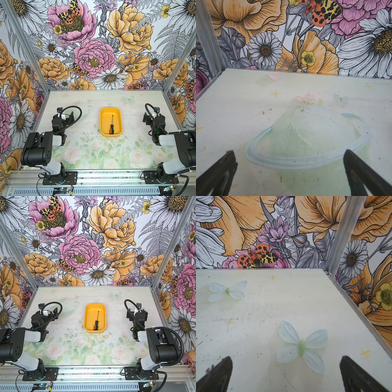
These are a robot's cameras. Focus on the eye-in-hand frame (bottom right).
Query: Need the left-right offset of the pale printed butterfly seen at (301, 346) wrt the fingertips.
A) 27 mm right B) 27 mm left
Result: A
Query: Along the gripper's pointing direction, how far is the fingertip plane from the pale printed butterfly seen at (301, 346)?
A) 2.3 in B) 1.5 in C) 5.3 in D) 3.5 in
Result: D
